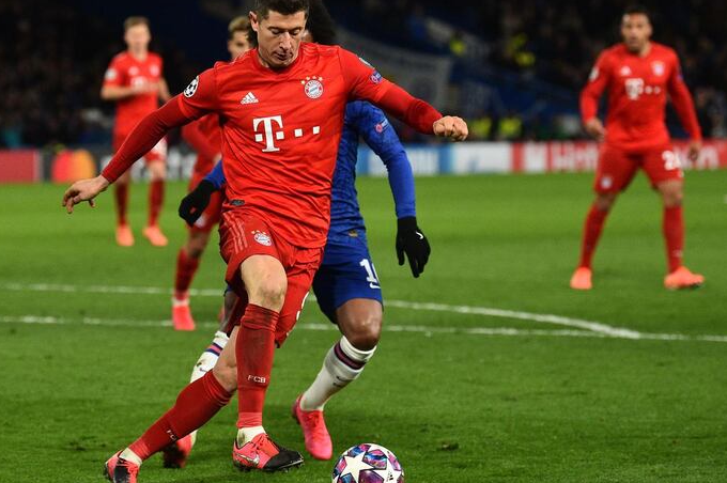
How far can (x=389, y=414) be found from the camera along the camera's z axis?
47.1ft

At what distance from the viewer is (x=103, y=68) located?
69035 millimetres

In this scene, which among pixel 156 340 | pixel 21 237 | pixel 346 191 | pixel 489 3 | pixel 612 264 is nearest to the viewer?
pixel 346 191

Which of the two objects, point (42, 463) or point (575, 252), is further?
point (575, 252)

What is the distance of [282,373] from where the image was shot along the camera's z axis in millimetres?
16707

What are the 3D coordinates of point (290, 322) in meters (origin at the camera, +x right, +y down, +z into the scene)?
(-0.28, 0.31, 11.34)

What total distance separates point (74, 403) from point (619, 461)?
372 centimetres

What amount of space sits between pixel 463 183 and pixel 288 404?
147 feet

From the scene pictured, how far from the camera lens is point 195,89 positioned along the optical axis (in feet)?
37.8

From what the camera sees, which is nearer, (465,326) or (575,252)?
(465,326)

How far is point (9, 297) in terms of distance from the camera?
2383 cm

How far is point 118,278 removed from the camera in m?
26.7

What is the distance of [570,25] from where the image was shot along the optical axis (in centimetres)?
7734

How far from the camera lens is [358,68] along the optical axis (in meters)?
11.8

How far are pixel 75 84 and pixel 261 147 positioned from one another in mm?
55705

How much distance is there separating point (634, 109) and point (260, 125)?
44.7 feet

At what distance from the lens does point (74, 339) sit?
63.3 feet

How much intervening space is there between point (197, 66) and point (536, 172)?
9454mm

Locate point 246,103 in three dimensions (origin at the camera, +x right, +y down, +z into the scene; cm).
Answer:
(-45, -53, 1154)

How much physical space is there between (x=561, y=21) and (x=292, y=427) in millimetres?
65328

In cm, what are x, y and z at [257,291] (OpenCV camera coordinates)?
(-39, 18, 1092)

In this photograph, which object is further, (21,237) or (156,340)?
(21,237)

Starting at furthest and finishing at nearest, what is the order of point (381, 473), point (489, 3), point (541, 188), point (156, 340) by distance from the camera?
point (489, 3) > point (541, 188) > point (156, 340) > point (381, 473)
